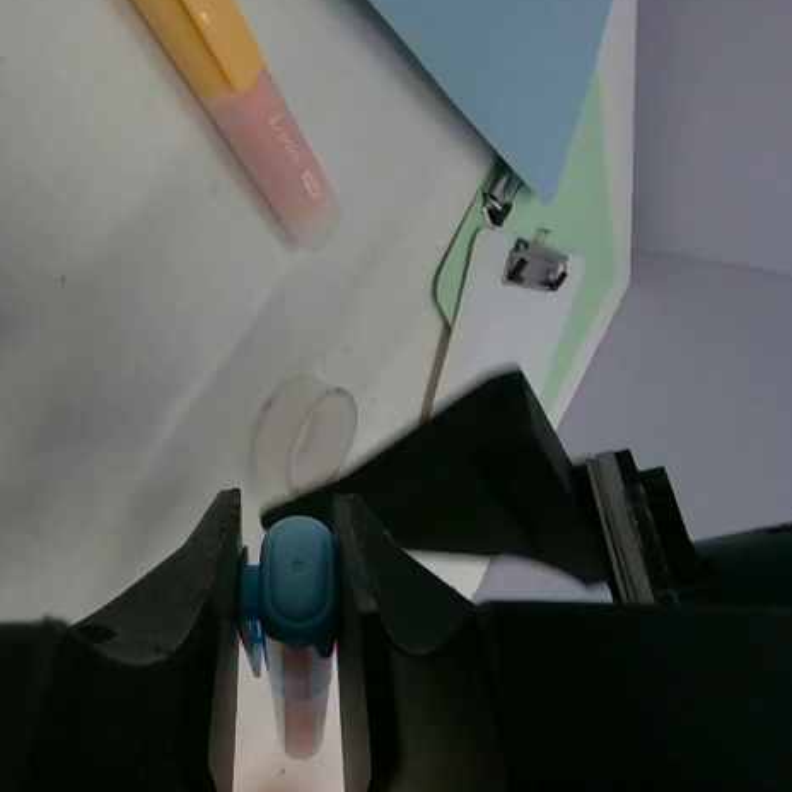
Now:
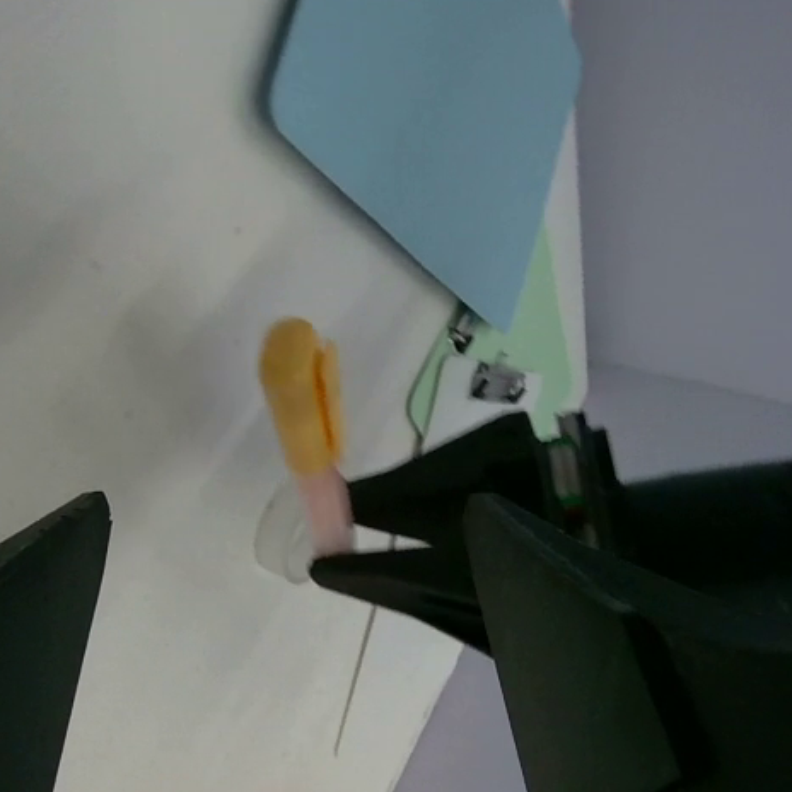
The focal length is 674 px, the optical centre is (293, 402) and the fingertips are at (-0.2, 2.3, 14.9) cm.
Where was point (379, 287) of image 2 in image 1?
[400, 132]
